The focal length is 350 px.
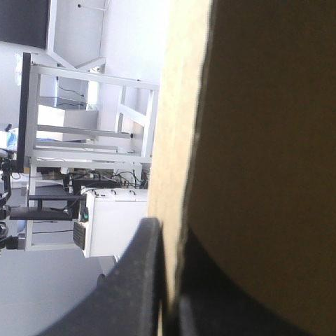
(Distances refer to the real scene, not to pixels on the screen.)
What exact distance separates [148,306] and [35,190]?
2822mm

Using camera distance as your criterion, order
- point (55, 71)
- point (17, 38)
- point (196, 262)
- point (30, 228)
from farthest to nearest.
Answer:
point (17, 38), point (30, 228), point (55, 71), point (196, 262)

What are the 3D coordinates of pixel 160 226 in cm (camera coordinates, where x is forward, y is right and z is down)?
(10.8, -0.3, 1.8)

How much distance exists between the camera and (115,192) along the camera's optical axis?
107.38 inches

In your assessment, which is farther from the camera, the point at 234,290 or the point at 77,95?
the point at 77,95

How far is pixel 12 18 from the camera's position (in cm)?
413.5

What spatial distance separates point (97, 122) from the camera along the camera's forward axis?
14.662 ft

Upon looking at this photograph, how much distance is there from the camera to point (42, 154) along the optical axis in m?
2.411

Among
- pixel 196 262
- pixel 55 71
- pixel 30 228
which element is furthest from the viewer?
pixel 30 228

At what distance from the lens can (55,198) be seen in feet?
8.823

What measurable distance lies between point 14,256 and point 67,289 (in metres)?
0.670

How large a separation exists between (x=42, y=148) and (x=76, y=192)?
0.656 meters

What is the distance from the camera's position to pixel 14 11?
4117 mm

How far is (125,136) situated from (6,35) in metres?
2.139

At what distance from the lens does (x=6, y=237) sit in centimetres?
292.4

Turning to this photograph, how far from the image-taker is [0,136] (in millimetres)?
2276

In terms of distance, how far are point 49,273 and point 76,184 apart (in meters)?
1.200

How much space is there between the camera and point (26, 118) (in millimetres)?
2056

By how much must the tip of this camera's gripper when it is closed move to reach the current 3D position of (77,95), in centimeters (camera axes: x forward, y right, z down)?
(484.8, -130.7, -108.1)

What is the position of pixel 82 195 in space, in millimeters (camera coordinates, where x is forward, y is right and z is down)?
(2787, -690, 216)

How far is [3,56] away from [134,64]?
6.435ft

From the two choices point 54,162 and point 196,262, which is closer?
point 196,262

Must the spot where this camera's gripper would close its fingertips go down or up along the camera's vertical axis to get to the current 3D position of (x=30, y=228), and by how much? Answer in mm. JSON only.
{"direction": "down", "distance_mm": 496}

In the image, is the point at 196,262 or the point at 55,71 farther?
the point at 55,71

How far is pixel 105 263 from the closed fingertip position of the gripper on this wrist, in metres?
4.058

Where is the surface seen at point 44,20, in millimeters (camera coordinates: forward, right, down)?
(4238, -1541, -1842)

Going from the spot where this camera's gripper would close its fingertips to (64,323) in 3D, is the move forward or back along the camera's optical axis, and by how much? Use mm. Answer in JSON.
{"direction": "back", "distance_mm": 58}
